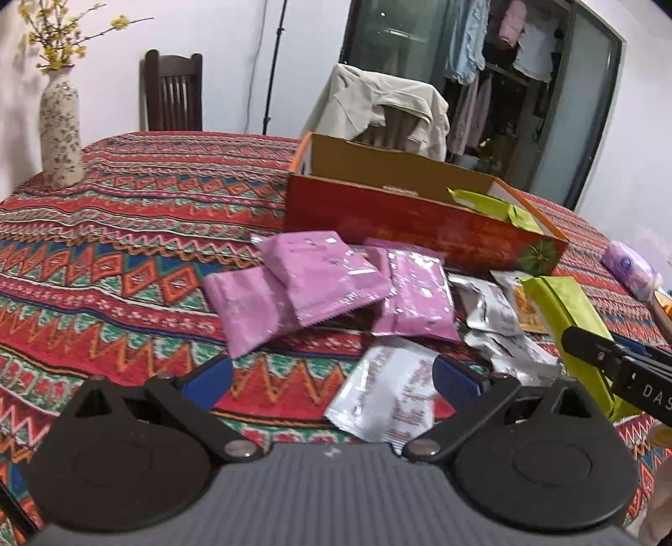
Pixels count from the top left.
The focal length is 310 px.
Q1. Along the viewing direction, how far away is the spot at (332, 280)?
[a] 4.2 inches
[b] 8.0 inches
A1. [b] 8.0 inches

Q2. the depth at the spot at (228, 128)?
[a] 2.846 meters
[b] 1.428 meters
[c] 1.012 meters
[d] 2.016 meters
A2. [b] 1.428 meters

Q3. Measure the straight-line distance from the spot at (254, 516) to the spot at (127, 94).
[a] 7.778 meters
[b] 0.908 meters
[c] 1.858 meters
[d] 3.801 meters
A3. [b] 0.908 meters

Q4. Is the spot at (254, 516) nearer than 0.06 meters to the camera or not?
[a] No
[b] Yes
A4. [b] Yes

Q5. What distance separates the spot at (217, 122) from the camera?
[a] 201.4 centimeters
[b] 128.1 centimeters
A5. [b] 128.1 centimeters

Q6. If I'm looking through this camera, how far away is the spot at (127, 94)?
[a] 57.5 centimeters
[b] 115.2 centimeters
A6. [a] 57.5 centimeters

